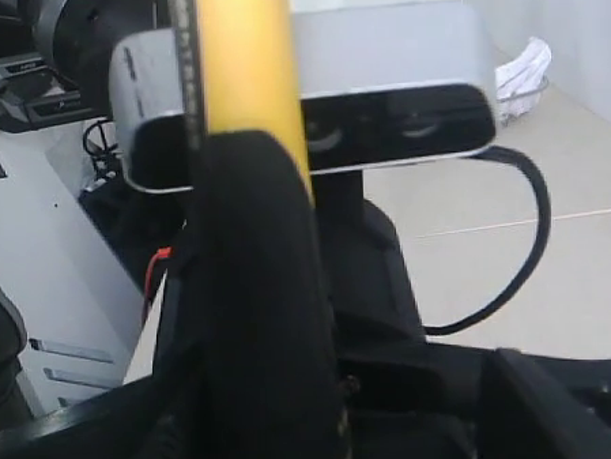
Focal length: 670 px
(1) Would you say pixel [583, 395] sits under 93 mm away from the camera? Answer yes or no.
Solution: No
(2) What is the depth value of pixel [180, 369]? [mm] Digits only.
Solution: 106
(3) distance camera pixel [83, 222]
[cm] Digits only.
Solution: 133.9
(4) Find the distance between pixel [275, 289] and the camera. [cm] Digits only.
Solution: 9.9
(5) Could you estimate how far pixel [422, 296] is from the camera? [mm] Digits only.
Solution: 719
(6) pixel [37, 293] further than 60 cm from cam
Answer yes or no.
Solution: Yes
